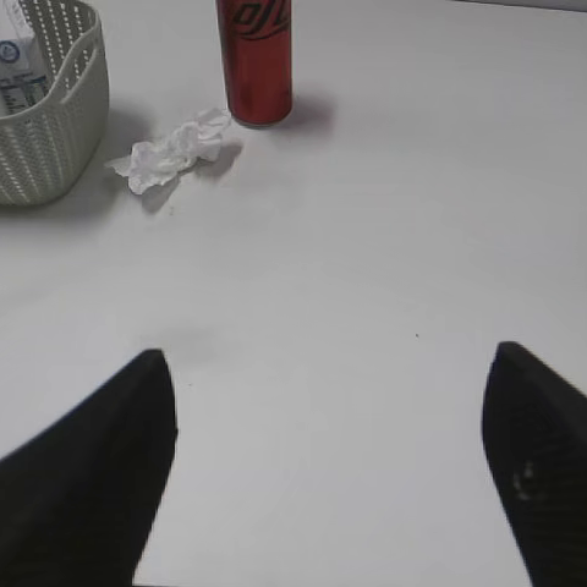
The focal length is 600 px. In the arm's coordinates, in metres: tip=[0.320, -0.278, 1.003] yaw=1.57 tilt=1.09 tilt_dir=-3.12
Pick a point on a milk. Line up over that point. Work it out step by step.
Milk: pixel (14, 61)
Where the gripper would land: below the image
Offset right in the image ≈ -0.221 m
Offset up in the image ≈ 0.324 m
Image right, in the arm's axes = (cos(yaw), sin(yaw)) = (cos(1.57), sin(1.57)) = (0.001, 1.000)
Image up, in the arm's axes = (-sin(yaw), cos(yaw)) = (-1.000, 0.001)
Move = offset right * image right + offset up * image up = -0.221 * (0.001, 1.000) + 0.324 * (-1.000, 0.001) = (-0.324, -0.221) m
Target = tip + move = (0.320, -0.278) + (-0.324, -0.221) = (-0.004, -0.499) m
Length of the move = sqrt((-0.324)^2 + (-0.221)^2) = 0.392 m
Lined up before the move (within 0.02 m)? 0.392 >= 0.02, so no
